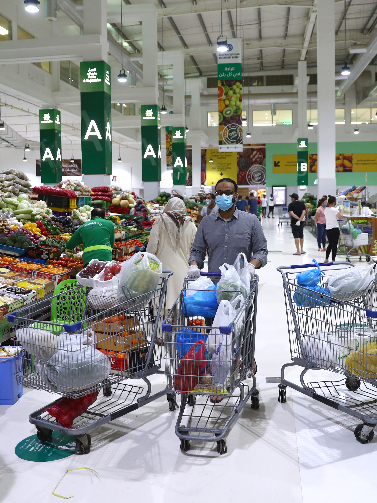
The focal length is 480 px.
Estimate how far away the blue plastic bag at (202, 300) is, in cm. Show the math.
Edges: (182, 302), (218, 302)
True size: about 24.5 cm
Apparent size = 218 - 182 = 36 px
Distance from the camera = focal length * true size / apparent size = 480 * 24.5 / 36 = 326.7 cm
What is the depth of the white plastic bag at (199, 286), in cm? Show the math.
Edges: (186, 295), (211, 280)
True size: about 21.3 cm
Apparent size = sqrt((211 - 186)^2 + (295 - 280)^2) = 29 px
Distance from the camera = focal length * true size / apparent size = 480 * 21.3 / 29 = 352.6 cm
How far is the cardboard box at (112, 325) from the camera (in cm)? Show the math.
Edges: (92, 325), (139, 324)
True size: about 31.2 cm
Apparent size = sqrt((139 - 92)^2 + (325 - 324)^2) = 47 px
Distance from the camera = focal length * true size / apparent size = 480 * 31.2 / 47 = 318.6 cm
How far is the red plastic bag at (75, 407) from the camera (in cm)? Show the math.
Edges: (98, 391), (65, 427)
True size: about 33.2 cm
Apparent size = sqrt((98 - 65)^2 + (427 - 391)^2) = 49 px
Distance from the camera = focal length * true size / apparent size = 480 * 33.2 / 49 = 325.2 cm
